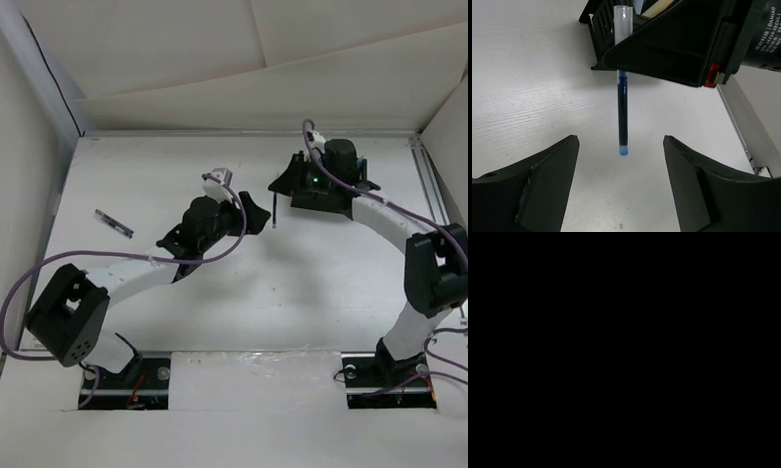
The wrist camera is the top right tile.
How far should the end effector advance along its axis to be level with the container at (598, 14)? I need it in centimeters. around 25.2 cm
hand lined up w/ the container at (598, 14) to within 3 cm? no
